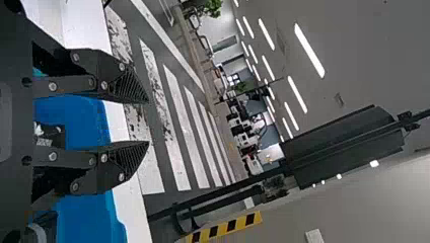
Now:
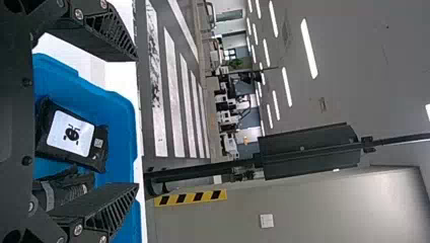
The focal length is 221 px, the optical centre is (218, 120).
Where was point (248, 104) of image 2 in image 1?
[264, 122]
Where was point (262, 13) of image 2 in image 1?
[254, 33]
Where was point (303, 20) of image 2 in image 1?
[295, 25]
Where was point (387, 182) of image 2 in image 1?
out of view
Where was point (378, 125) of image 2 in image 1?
[409, 104]
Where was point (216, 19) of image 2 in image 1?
[213, 50]
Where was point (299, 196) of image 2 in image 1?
[345, 202]
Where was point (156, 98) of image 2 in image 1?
[168, 131]
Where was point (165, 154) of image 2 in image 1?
[188, 187]
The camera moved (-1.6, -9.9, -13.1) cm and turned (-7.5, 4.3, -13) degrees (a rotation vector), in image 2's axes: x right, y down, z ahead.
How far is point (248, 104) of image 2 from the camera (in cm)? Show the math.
Same point in image 1: (264, 122)
Lens distortion: small
Without the rotation = (264, 122) rotated by (7.5, -4.3, 13) degrees = (249, 102)
Parallax in y = 102 - 104 = -2 px, too small to triangulate
Estimated depth: about 752.8 cm
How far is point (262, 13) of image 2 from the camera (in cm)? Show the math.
Same point in image 1: (254, 33)
Lens distortion: small
Without the rotation = (254, 33) rotated by (7.5, -4.3, 13) degrees = (262, 8)
Parallax in y = 8 - 13 = -5 px, too small to triangulate
Estimated depth: about 647.4 cm
